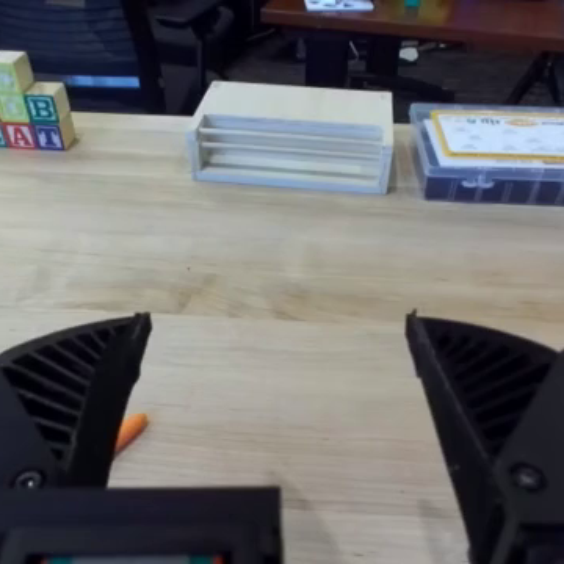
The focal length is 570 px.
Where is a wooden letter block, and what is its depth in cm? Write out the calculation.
Position in the image: (7, 65)
Endpoints: (8, 50), (8, 91)
Size in the image = 91 − 50 = 41 px
True size ≈ 3.8 cm
Distance from the camera = focal length × true size / size in the image = 570 × 3.8 / 41 = 52.8 cm
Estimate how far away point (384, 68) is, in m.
2.506
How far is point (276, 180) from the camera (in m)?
0.531
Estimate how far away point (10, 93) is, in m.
0.544
